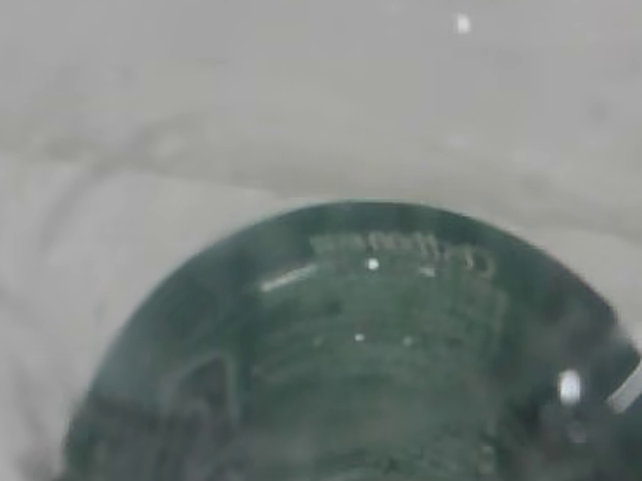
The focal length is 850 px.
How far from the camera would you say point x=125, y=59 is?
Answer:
15.0 in.
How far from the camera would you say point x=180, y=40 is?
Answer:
14.9 in.
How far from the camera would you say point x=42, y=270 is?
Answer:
13.3 in.
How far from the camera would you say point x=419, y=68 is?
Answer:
14.7 in.
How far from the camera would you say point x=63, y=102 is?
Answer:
15.3 in.
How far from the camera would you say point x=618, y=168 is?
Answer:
15.3 in.
